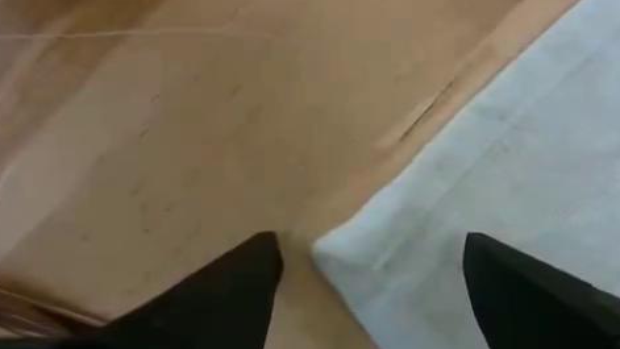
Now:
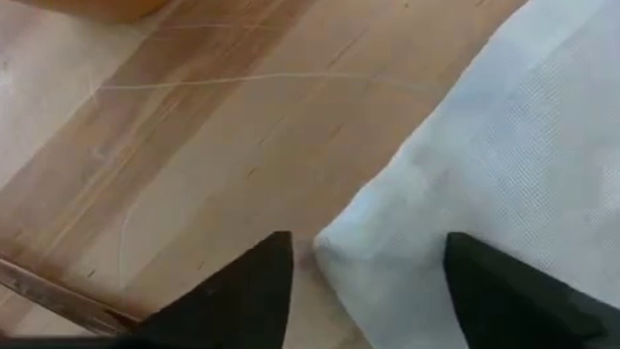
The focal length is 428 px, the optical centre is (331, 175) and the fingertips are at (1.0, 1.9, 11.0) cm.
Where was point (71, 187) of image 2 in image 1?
out of view
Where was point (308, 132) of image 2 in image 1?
[206, 92]
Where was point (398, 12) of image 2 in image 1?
out of view
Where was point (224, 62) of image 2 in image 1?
[110, 13]
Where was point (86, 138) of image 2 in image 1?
out of view
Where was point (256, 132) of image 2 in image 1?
[148, 90]
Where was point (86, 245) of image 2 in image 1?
out of view
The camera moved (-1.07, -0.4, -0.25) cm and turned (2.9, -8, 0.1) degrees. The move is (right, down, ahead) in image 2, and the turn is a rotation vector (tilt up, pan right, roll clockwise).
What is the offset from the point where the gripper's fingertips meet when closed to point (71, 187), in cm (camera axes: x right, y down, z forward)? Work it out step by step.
Same point in image 1: out of view, so can't triangulate
Depth by eye ≈ 12.2 cm
Right of the camera = (x - centre x) · depth / focal length = (71 - 331) · 12.2 / 428 = -7.4 cm
Down from the camera = (y - centre y) · depth / focal length = (187 - 175) · 12.2 / 428 = 0.3 cm
Offset = (right, down, depth) - fingertips = (-7.4, 0.3, 12.2) - (1.0, 1.9, 11.0) = (-8.4, -1.6, 1.2) cm
Would closing now pinch that exact spot? no
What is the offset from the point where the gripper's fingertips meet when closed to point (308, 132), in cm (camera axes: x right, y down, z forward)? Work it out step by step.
Same point in image 1: (206, 92)
Lens distortion: small
Without the rotation = (206, 92) rotated by (-2.9, 8, -0.1) degrees = (269, 117)
Disparity in x = 269 - 308 = -39 px
Pixels from centre = 269 - 331 = -62 px
Depth = (focal length · move right - pixels from centre · move ahead) / disparity = (428 · (-1.07) - (-62) · (-0.25)) / (-39) = (-457.96 - 15.5) / (-39) = -473.46 / (-39) = 12.1 cm
Right of the camera = (x - centre x) · depth / focal length = (308 - 331) · 12.1 / 428 = -0.7 cm
Down from the camera = (y - centre y) · depth / focal length = (132 - 175) · 12.1 / 428 = -1.2 cm
Offset = (right, down, depth) - fingertips = (-0.7, -1.2, 12.1) - (1.0, 1.9, 11.0) = (-1.7, -3.1, 1.1) cm
Would closing now pinch that exact spot? no
